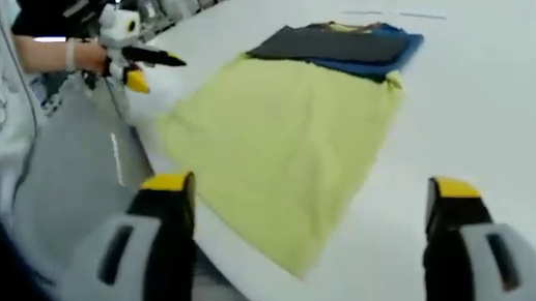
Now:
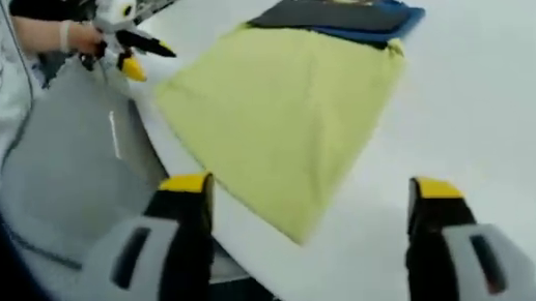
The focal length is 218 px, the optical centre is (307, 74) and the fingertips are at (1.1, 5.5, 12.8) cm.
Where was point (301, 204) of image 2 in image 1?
[299, 238]
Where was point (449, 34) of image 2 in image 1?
[448, 61]
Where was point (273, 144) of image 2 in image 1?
[271, 180]
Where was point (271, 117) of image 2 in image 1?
[270, 153]
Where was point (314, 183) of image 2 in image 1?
[313, 218]
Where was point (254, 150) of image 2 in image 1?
[252, 185]
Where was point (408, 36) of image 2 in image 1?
[407, 67]
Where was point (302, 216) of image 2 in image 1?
[300, 249]
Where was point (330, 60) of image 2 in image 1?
[329, 94]
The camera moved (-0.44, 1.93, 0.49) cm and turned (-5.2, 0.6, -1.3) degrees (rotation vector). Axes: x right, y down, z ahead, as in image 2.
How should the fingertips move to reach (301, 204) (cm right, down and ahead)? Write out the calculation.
Match in image 1: (299, 238)
Lens distortion: too large to triangulate
Depth ≈ 14.8 cm
Right of the camera ≈ -0.5 cm
Down from the camera ≈ 10.1 cm
Offset = (right, down, depth) − fingertips = (-0.5, 10.1, 14.8) − (1.1, 5.5, 12.8) = (-1.6, 4.6, 2.0) cm
Between the fingers? no
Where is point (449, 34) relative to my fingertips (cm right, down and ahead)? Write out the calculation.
Match in image 1: (448, 61)
Lens distortion: too large to triangulate
Depth ≈ 26.0 cm
Right of the camera ≈ 20.3 cm
Down from the camera ≈ -5.8 cm
Offset = (right, down, depth) − fingertips = (20.3, -5.8, 26.0) − (1.1, 5.5, 12.8) = (19.2, -11.3, 13.2) cm
Between the fingers? no
